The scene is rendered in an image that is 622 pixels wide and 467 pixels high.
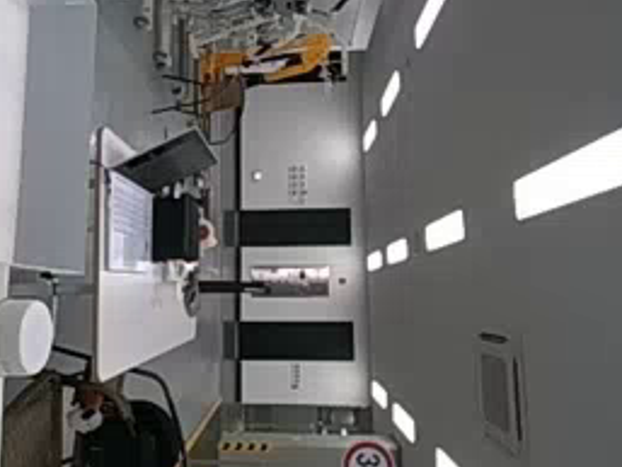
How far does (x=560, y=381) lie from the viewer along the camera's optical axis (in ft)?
10.627

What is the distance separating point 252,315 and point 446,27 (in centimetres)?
439.6

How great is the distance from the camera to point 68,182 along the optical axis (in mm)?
560

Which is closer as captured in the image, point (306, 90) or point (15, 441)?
point (15, 441)

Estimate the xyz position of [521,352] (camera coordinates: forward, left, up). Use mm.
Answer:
(3685, -1361, -780)

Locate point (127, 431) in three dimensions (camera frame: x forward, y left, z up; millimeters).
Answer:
(1581, 575, -621)

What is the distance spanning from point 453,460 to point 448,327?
45.48 inches

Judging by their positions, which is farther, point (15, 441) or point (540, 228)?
point (540, 228)

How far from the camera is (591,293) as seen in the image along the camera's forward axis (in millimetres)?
2945

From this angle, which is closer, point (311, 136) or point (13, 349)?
point (13, 349)

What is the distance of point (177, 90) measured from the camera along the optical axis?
4.977m

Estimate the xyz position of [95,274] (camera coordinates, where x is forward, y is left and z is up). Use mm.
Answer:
(1142, 491, -94)

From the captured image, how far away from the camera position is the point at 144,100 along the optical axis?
3.909m

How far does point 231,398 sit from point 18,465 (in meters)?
6.353

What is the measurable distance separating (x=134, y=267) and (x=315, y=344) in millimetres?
6364

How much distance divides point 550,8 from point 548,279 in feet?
5.294

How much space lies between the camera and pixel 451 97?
4.904m

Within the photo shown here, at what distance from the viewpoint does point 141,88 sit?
382.2 cm

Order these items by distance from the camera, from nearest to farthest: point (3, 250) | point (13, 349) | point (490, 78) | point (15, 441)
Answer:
point (13, 349) → point (3, 250) → point (15, 441) → point (490, 78)

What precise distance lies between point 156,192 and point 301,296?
600.5 cm

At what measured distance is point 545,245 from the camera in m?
3.385

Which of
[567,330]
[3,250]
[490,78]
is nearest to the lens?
[3,250]

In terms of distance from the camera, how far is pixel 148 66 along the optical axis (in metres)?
4.029
